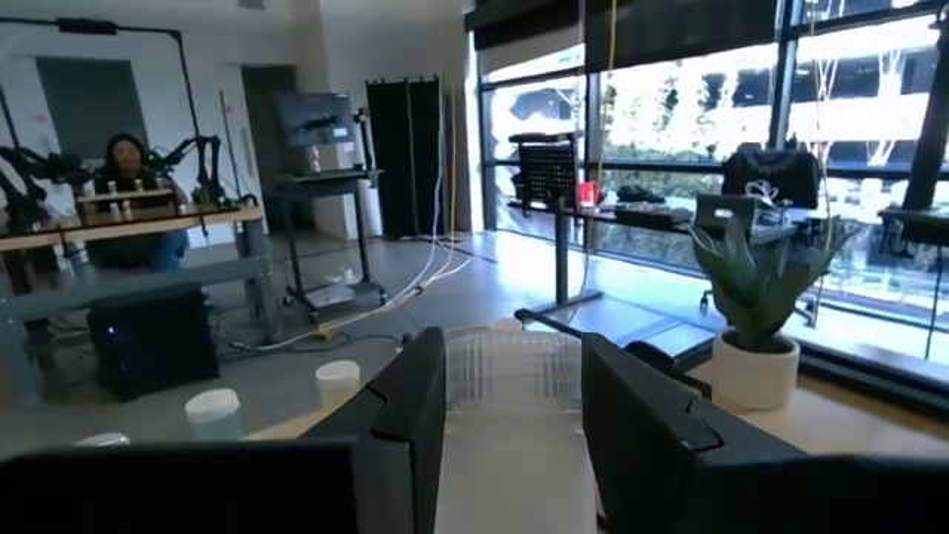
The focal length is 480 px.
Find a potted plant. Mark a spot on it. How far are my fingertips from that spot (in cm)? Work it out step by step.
Where the fingertips would meet: pixel (523, 355), depth ~ 11.0 cm
Potted plant: pixel (759, 284), depth ~ 56.7 cm
Forward = object depth - fingertip depth = 56.7 - 11.0 = 45.7 cm
Right of the fingertips ~ 32.4 cm
Down from the fingertips ~ -0.4 cm
Distance = sqrt(forward**2 + right**2 + down**2) = sqrt(45.7**2 + 32.4**2 + (-0.4)**2) = 56.0 cm
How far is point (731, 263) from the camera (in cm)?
58.5
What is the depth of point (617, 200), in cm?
274.4
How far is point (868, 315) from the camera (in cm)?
268.7
